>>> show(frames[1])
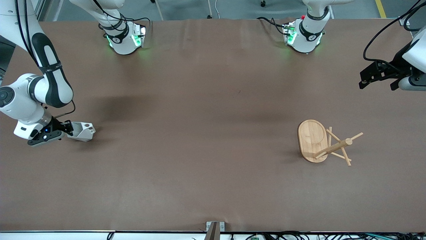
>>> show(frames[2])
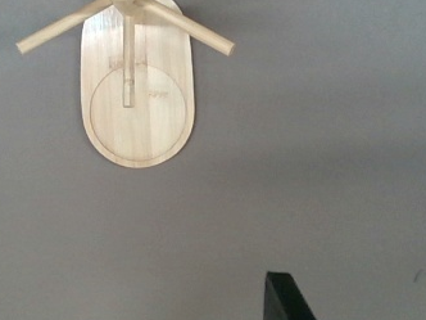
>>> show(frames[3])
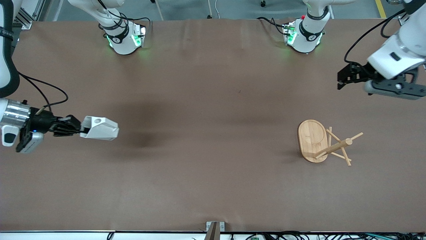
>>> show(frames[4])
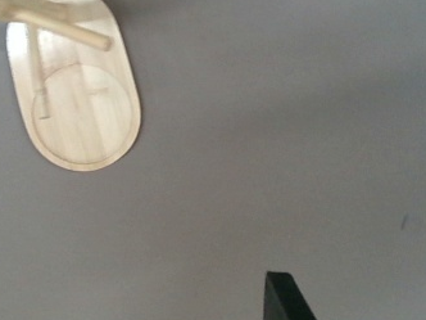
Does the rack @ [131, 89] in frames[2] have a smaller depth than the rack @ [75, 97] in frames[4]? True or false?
true
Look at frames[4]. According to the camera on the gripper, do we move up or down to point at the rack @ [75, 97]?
up
